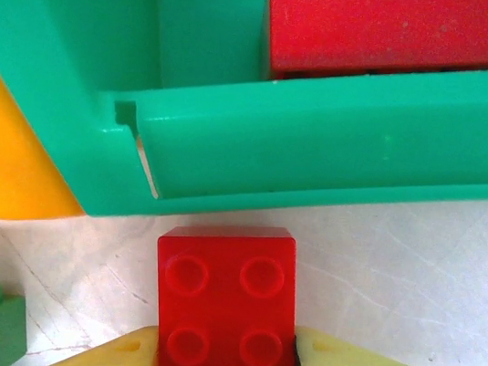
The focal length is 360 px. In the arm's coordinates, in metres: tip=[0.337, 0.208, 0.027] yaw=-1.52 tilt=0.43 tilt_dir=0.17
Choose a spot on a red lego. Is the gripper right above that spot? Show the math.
Red lego: at (226, 303)
Spot straight below the gripper: (225, 347)
Error right in the image ≈ 0.002 m
Error up in the image ≈ 0.015 m
Image right, in the arm's axes = (cos(yaw), sin(yaw)) = (cos(-1.52), sin(-1.52)) = (0.051, -0.999)
Image up, in the arm's axes = (-sin(yaw), cos(yaw)) = (0.999, 0.051)
Move = error right × image right + error up × image up = 0.002 × (0.051, -0.999) + 0.015 × (0.999, 0.051) = (0.015, -0.001) m
Goal = tip + move = (0.337, 0.208) + (0.015, -0.001) = (0.352, 0.207) m
Distance to move = √(0.015² + (-0.001)²) = 0.015 m
Lined up (within 0.02 m)? 0.015 < 0.02, so yes
